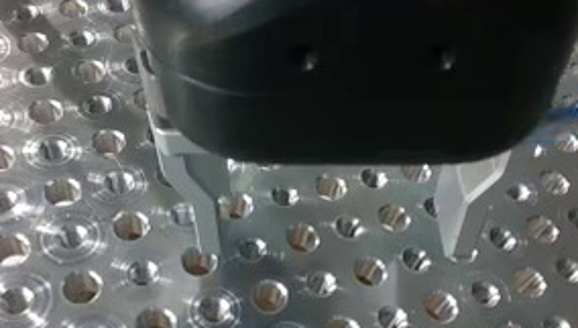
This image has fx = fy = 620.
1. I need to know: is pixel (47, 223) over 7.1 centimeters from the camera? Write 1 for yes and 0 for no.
1
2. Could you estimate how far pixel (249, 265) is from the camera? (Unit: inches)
6.2 inches.
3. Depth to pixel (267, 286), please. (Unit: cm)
15.4 centimeters.
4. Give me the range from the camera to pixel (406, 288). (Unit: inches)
6.3 inches.
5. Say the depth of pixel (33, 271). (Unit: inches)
5.8 inches.
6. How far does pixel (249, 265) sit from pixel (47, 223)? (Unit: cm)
5.1 centimeters.
